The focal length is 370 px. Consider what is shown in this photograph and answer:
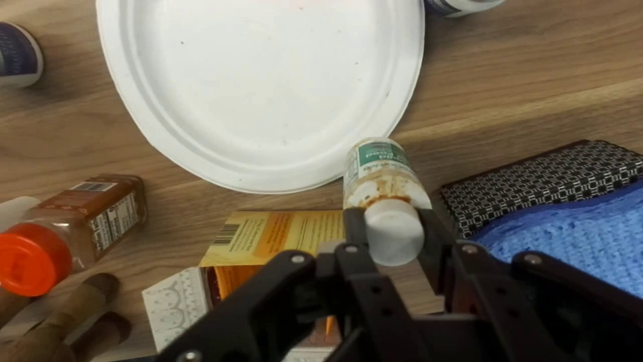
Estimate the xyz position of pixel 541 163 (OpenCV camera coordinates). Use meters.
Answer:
(0.152, -0.014, 0.256)

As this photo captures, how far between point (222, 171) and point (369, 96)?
12.7 cm

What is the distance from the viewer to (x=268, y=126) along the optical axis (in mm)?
286

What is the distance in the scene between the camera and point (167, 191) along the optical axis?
1.036 ft

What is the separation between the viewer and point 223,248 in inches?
10.18

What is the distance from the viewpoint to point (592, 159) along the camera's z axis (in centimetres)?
23.6

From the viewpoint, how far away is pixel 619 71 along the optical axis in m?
0.254

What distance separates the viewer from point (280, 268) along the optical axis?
11.4 centimetres

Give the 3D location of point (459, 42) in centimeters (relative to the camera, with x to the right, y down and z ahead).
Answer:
(9.5, -9.7, 25.5)

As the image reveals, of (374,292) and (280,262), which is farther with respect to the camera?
(280,262)

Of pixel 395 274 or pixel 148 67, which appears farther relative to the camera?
pixel 395 274

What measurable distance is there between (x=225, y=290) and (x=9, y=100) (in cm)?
23.4

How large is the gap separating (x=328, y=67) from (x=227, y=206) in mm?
144

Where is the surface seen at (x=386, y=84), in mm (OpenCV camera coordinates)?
(44, -70, 259)

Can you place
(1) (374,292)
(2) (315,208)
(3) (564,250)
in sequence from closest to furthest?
1. (1) (374,292)
2. (3) (564,250)
3. (2) (315,208)

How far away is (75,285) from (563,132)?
44.7 cm

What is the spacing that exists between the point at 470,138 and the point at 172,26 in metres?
0.233

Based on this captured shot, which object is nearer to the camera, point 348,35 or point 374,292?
point 374,292

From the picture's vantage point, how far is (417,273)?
325 mm

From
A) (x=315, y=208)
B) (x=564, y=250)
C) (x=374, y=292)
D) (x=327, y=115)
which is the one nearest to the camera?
(x=374, y=292)

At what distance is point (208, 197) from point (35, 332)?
0.536 ft

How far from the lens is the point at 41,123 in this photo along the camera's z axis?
0.302m

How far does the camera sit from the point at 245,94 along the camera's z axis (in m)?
0.279
